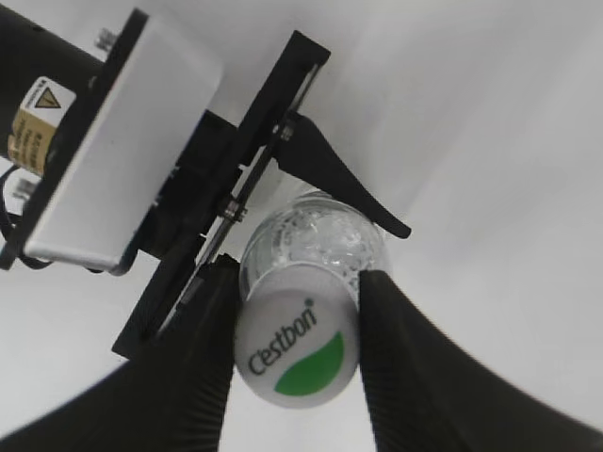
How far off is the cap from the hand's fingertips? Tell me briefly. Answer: Estimated at 24 mm.
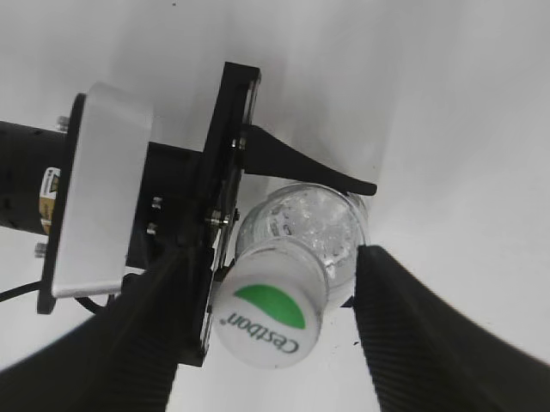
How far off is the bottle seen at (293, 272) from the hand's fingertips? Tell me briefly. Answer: Estimated at 12 mm.
